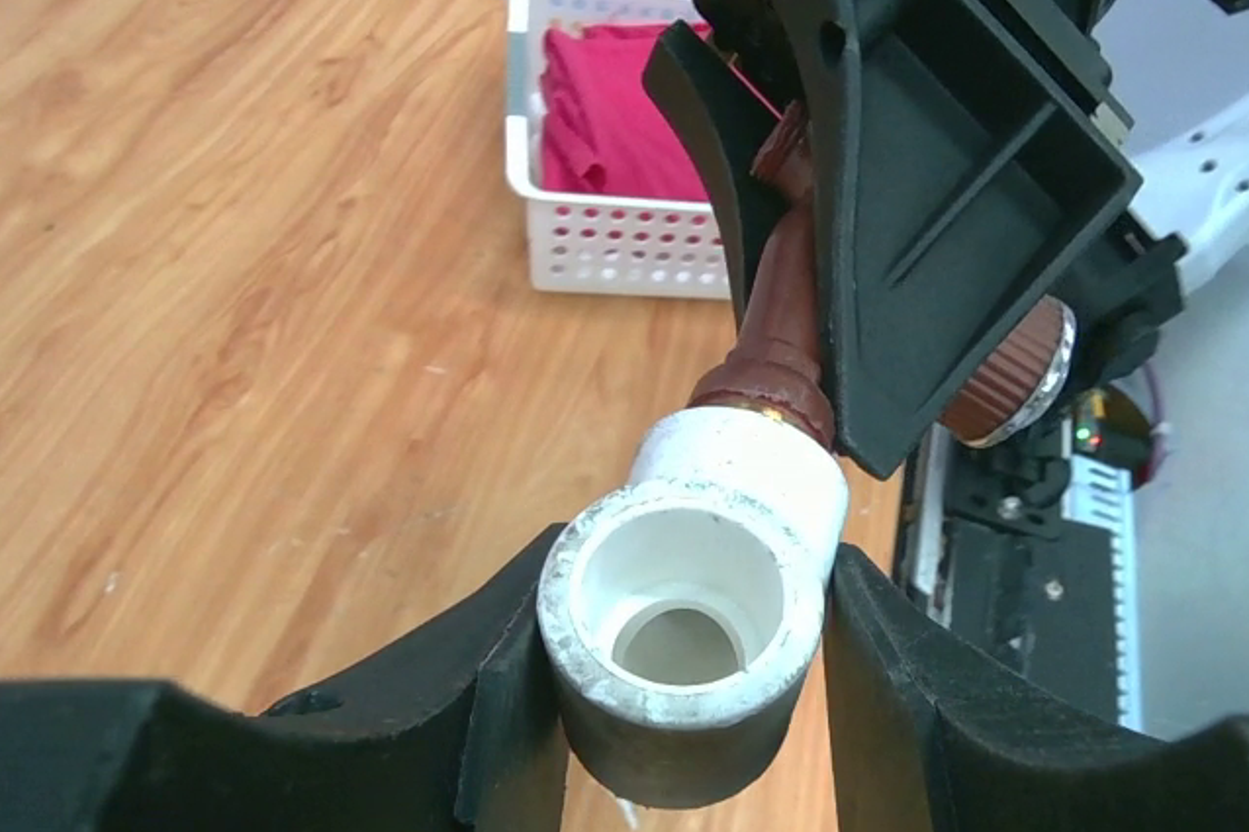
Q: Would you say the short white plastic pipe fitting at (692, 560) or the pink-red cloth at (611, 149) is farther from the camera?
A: The pink-red cloth
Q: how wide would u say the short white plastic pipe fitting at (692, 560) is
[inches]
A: Around 1.4 in
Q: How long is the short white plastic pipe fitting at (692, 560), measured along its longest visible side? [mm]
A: Around 56 mm
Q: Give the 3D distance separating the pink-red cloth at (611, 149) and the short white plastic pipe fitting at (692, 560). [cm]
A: Around 42.2 cm
